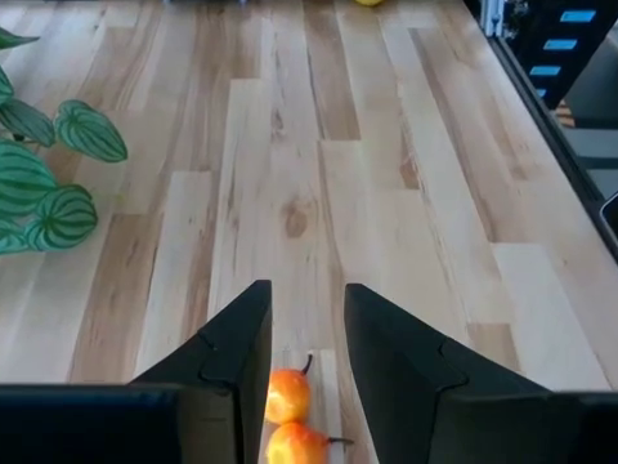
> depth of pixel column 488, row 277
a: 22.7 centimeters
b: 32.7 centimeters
b
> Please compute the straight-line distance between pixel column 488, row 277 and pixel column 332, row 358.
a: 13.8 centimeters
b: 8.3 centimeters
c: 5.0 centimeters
a
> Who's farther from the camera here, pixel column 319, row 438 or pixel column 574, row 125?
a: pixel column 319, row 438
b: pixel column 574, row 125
b
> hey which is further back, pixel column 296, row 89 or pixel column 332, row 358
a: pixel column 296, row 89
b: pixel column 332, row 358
a
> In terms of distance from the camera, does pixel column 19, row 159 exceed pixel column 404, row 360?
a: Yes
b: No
a
